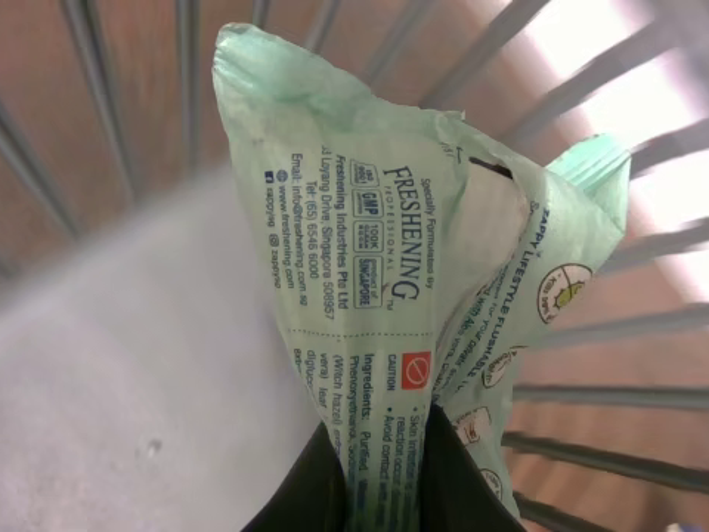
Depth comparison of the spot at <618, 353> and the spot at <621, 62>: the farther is the spot at <618, 353>.
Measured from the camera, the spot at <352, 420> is seven centimetres away.
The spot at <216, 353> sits twenty-nine centimetres from the camera.
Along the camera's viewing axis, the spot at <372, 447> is seven centimetres out.
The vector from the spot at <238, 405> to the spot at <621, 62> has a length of twenty-six centimetres.
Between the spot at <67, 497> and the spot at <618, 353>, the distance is twenty-nine centimetres.
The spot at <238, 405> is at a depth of twenty-nine centimetres.
